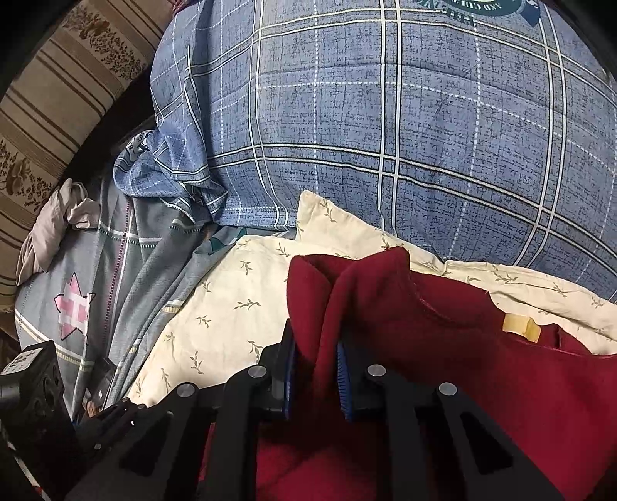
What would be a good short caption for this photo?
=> Robot gripper pinching dark red cloth
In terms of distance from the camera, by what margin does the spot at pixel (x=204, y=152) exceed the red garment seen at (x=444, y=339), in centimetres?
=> 15.7 cm
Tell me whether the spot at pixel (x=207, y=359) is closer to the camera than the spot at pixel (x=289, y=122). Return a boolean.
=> True
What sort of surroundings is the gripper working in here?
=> It is working among a pile of different fabrics, with blue plaid, grey and cream floral cloth around it.
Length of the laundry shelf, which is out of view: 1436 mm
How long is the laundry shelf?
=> The laundry shelf is 1436 mm long.
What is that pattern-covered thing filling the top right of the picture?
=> Blue plaid fabric
